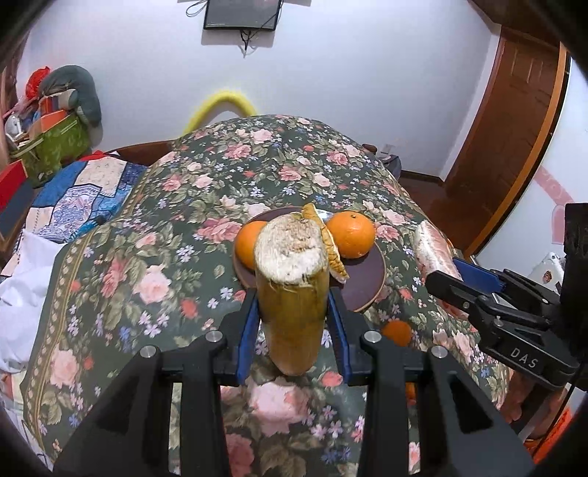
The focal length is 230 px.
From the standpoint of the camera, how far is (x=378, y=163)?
591 millimetres

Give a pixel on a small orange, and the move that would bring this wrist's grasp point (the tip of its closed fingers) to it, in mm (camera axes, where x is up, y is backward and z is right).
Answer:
(397, 332), offset (-65, -72, 107)

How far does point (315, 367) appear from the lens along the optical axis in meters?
0.191

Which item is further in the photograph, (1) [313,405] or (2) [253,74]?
(2) [253,74]

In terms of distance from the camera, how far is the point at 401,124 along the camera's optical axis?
1.507 meters

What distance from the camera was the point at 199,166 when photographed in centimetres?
45.6

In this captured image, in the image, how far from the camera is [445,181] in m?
1.932

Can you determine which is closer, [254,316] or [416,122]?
[254,316]

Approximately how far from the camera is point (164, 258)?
234 millimetres

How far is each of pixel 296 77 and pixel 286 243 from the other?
142.6 centimetres

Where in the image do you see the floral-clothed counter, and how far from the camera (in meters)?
(147, 239), 0.238 meters

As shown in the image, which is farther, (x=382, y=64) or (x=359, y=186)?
(x=382, y=64)

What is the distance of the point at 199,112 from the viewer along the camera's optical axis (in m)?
1.133

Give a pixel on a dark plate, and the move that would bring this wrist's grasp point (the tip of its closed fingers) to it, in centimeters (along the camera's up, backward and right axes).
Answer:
[362, 283], offset (-2.2, -13.4, 8.3)

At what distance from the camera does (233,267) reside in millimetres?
256

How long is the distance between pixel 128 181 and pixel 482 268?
37.13 inches

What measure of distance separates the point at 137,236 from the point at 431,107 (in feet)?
6.819

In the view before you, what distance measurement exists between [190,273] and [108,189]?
0.658 metres

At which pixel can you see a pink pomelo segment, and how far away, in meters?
(430, 246), 0.157 meters

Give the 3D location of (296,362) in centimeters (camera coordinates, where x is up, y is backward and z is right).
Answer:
(-7.8, -12.6, 0.1)

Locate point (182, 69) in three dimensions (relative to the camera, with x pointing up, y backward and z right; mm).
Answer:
(965, -916, -646)
